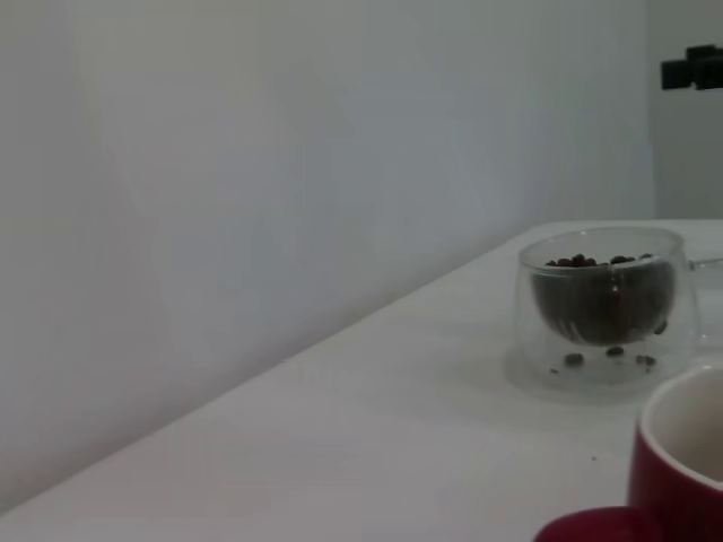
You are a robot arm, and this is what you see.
**Question:** Tell me how far into the scene pixel 720,175 sits, measured from the camera.
(a) 100 centimetres
(b) 36 centimetres
(c) 60 centimetres
**Answer:** a

**Question:** Please identify which of pixel 163,22 and pixel 639,204 is nearest the camera.
(a) pixel 639,204
(b) pixel 163,22
**Answer:** b

**Question:** Could you estimate how far pixel 316,401 is from the camera?
(a) 28 centimetres
(b) 17 centimetres
(c) 10 centimetres
(d) 47 centimetres
**Answer:** d

**Question:** What's the range from the camera to pixel 165,31?
(a) 4 centimetres
(b) 10 centimetres
(c) 21 centimetres
(d) 46 centimetres
**Answer:** d

